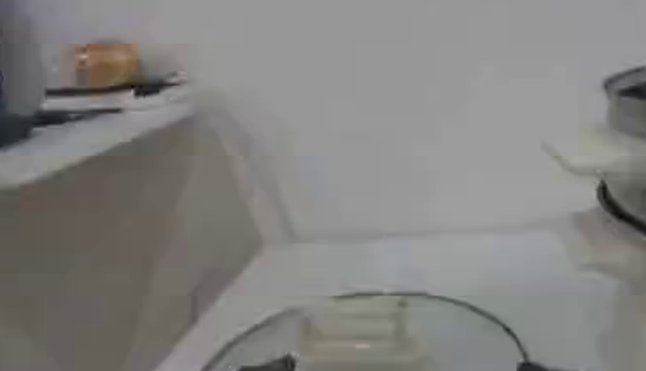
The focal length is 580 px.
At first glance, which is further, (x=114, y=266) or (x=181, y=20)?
(x=114, y=266)

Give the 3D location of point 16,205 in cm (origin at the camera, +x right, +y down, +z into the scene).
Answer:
(-45.6, 3.3, 91.8)

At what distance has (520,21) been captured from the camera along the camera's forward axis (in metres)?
0.66

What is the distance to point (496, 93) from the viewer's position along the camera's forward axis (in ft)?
2.25

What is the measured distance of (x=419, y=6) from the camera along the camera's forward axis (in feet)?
2.26

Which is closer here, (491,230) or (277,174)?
(491,230)

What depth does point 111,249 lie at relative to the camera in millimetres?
891

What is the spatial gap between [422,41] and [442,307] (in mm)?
324

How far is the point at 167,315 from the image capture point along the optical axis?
89.5 centimetres

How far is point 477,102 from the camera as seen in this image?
69.7 cm

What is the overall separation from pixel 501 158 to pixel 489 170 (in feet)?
0.07

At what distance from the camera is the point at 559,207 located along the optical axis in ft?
2.29

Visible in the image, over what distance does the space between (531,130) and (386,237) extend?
231 millimetres

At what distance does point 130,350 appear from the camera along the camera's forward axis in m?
0.93

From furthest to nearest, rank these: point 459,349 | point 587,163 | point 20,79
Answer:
point 20,79, point 459,349, point 587,163

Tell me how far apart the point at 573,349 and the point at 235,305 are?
0.37 m

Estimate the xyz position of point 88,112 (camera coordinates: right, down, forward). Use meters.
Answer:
(-0.272, -0.083, 0.719)

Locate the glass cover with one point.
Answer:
(358,356)
